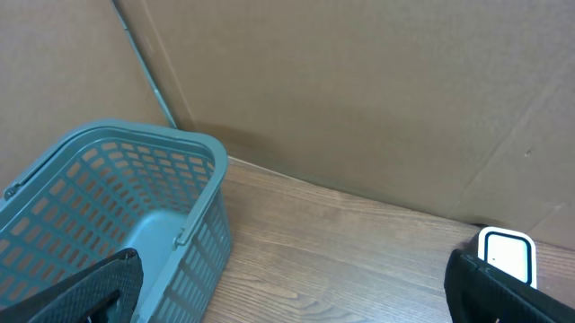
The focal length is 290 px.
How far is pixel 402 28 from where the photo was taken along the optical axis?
0.40m

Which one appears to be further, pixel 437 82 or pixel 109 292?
pixel 437 82

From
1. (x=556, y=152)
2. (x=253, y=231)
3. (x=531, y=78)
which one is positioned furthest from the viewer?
(x=253, y=231)

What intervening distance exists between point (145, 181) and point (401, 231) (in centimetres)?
55.5

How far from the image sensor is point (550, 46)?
346 mm

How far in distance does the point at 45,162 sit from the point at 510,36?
68.2cm

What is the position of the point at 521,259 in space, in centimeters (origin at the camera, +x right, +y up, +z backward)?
(40.6, -17.0, -50.4)

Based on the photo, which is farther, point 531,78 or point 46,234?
point 46,234

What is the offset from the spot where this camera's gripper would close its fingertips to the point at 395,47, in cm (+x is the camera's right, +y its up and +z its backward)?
(15.6, 20.1, -32.6)

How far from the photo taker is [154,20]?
1.913 feet

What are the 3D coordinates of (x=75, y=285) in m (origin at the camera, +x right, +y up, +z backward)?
(-0.050, -0.029, -0.067)

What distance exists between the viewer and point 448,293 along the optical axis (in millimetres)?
89

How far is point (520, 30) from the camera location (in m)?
0.35

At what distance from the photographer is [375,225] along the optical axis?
65.1 cm

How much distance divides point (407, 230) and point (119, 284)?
64.8cm

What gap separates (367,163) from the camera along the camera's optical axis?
0.63 meters

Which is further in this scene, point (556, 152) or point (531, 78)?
point (556, 152)

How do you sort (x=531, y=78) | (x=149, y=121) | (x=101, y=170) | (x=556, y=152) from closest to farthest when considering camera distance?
(x=531, y=78), (x=556, y=152), (x=101, y=170), (x=149, y=121)

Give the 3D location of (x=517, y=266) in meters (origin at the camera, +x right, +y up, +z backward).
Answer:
(0.396, -0.180, -0.501)

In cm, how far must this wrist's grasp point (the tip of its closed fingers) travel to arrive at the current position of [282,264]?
54.5

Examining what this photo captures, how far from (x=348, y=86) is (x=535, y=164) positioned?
0.33 meters

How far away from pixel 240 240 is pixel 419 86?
47.0 cm

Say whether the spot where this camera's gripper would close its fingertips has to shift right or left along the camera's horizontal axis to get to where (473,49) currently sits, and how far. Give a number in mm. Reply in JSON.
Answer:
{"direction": "right", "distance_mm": 245}

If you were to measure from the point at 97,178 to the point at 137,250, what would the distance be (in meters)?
0.19

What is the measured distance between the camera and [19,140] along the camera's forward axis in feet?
1.64

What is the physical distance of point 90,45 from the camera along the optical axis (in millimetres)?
586

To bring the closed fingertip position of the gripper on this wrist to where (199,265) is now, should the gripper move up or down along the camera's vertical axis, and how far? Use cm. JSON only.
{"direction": "down", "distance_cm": 11.9}
